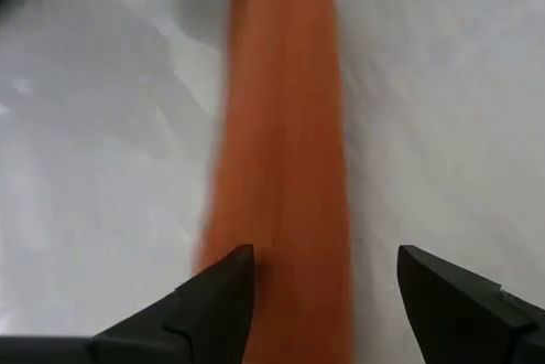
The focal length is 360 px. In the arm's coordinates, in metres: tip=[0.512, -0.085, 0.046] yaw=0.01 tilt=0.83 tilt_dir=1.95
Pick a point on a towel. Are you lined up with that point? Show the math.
Towel: at (280, 166)
Going straight down, the gripper lands at: (362, 284)
Offset right in the picture ≈ -0.027 m
Offset up in the picture ≈ 0.050 m
Picture right, in the arm's axes = (cos(yaw), sin(yaw)) = (cos(0.01), sin(0.01)) = (1.000, 0.010)
Picture up, in the arm's axes = (-sin(yaw), cos(yaw)) = (-0.010, 1.000)
Move = offset right × picture right + offset up × picture up = -0.027 × (1.000, 0.010) + 0.050 × (-0.010, 1.000) = (-0.028, 0.050) m
New position = tip + move = (0.512, -0.085) + (-0.028, 0.050) = (0.484, -0.035) m
Length of the move = √((-0.028)² + 0.050²) = 0.057 m
Lined up (within 0.02 m)? 0.057 ≥ 0.02, so no
